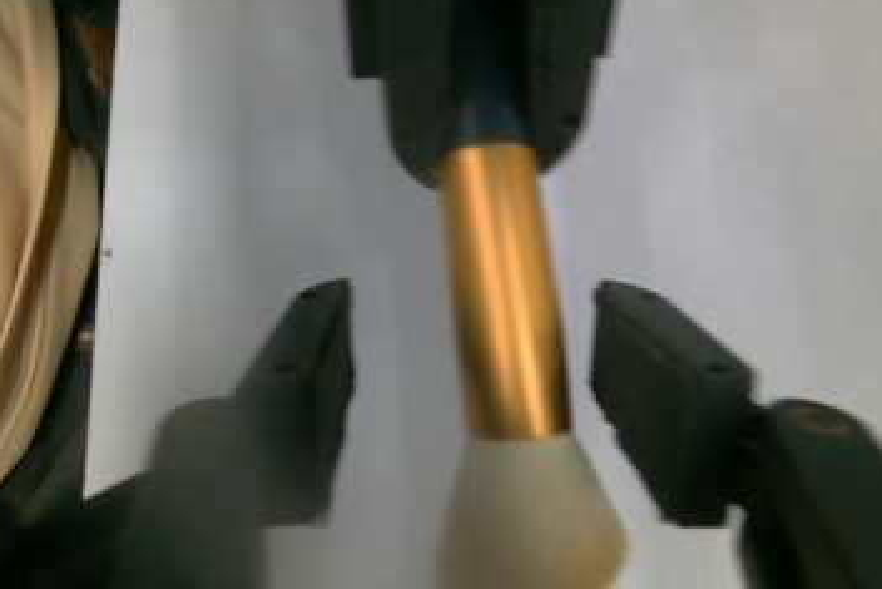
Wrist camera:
Find the depth of the gold ferrule. Give it in inches. Return JSON.
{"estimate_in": 3.4}
What's the gold ferrule's width? Give it in inches. Return JSON.
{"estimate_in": 0.6}
What is the length of the gold ferrule at its widest or tallest, whichever is longer? Give it in inches. Return JSON.
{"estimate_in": 1.8}
